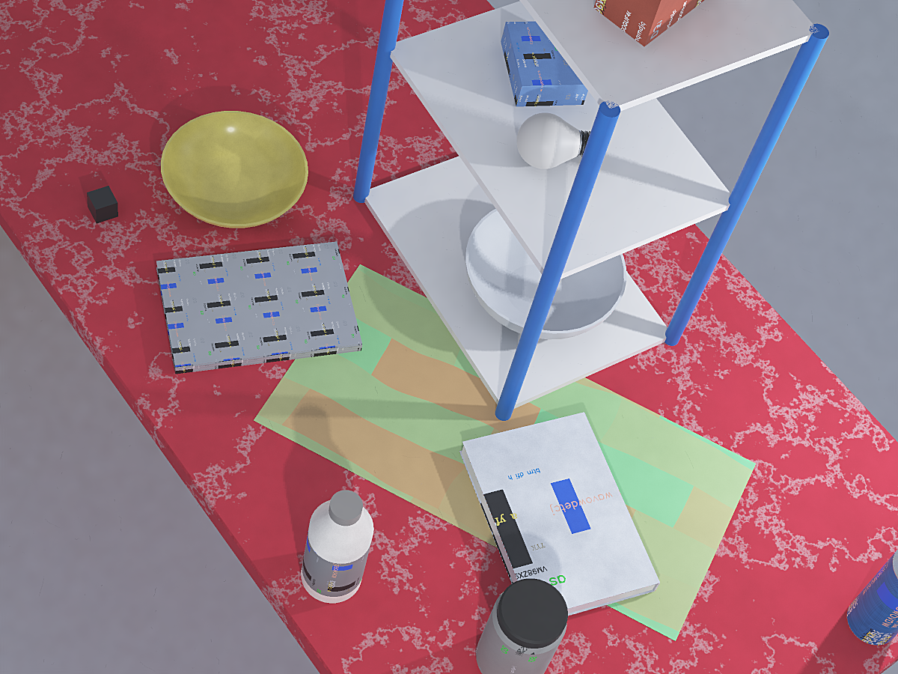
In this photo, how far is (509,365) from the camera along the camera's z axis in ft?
5.84

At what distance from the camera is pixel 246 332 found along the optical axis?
5.741 feet

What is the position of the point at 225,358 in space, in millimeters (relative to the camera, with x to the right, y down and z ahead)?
(-232, 22, 1729)

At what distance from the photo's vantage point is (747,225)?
10.343 ft

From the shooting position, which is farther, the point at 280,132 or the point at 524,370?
the point at 280,132

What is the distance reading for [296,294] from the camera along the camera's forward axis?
70.27 inches

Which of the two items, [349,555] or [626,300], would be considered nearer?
[349,555]

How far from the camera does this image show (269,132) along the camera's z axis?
1880 mm

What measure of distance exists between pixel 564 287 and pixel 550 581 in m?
0.36

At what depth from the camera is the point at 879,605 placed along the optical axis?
5.301 ft

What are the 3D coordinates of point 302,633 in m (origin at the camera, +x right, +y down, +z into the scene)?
(-0.140, 0.284, 1.592)

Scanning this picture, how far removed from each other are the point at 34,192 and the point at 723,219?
0.75 metres

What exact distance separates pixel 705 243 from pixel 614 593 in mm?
478

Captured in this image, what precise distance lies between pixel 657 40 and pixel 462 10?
0.70 meters

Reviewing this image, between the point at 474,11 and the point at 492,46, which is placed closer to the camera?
the point at 492,46

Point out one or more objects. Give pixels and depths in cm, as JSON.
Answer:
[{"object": "block", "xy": [102, 204], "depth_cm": 179.6}, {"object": "jar", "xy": [523, 629], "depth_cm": 149.9}]

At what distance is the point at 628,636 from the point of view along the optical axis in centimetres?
164.1

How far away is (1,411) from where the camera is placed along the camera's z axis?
270.4cm
